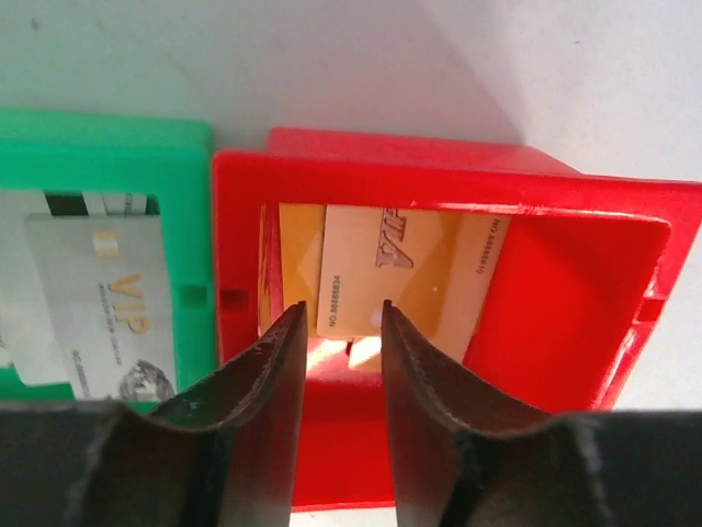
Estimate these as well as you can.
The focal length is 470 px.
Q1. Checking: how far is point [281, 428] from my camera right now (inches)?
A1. Somewhere near 3.6 in.

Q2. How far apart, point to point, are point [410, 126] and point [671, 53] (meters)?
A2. 0.102 m or so.

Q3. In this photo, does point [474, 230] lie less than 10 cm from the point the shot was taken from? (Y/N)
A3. N

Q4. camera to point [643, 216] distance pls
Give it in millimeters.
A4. Close to 119 mm.

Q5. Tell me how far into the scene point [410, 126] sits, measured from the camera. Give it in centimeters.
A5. It's roughly 17.7 cm from the lens.

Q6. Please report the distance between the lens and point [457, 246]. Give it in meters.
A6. It's 0.198 m away.

